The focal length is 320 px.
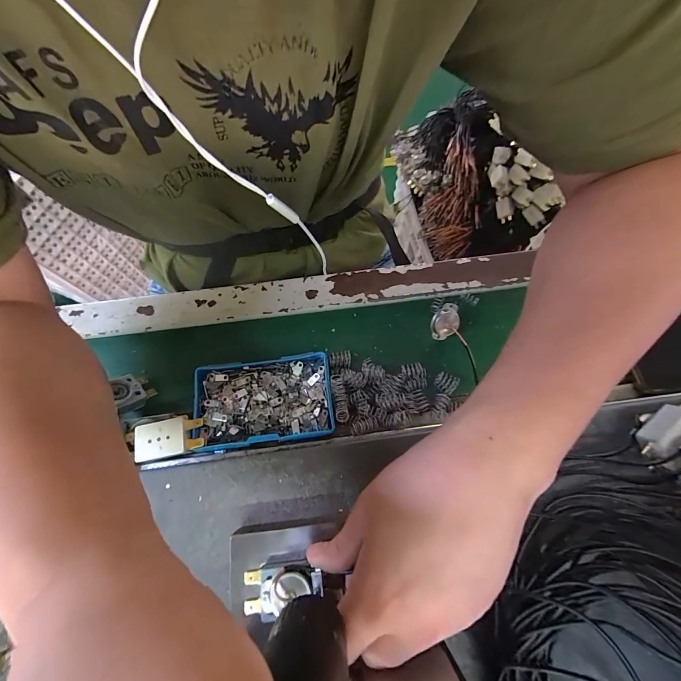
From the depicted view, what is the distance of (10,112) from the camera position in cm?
17.1

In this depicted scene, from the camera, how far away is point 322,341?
315mm

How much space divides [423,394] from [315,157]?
0.208 meters

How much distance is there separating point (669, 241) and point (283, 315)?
28.3 centimetres

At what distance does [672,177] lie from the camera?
0.695ft

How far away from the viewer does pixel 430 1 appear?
149 mm

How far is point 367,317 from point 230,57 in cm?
21.7

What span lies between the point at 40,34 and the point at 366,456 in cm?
28.9

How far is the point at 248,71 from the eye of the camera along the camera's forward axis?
0.171 meters

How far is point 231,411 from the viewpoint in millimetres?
281

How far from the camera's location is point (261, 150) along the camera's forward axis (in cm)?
21.4

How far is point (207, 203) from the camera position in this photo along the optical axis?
0.258 metres

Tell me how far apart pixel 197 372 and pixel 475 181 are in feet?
2.095

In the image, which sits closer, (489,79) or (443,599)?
(443,599)

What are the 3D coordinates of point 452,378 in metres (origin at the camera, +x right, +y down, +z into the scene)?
(0.101, 0.034, 0.295)

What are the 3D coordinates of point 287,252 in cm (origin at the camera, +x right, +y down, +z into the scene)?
(-5.5, -9.2, 33.7)

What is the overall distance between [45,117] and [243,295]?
18.7 centimetres

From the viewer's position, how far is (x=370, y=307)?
328 mm

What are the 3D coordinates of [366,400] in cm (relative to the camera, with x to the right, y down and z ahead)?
(2.3, 5.2, 28.3)

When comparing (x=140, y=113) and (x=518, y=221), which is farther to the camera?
(x=518, y=221)

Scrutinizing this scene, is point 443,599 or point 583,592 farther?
point 583,592

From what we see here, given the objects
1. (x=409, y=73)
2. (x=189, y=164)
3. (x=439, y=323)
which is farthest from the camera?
(x=439, y=323)

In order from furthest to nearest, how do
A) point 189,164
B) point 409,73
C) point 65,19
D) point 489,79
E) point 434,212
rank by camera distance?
point 434,212 → point 189,164 → point 489,79 → point 409,73 → point 65,19
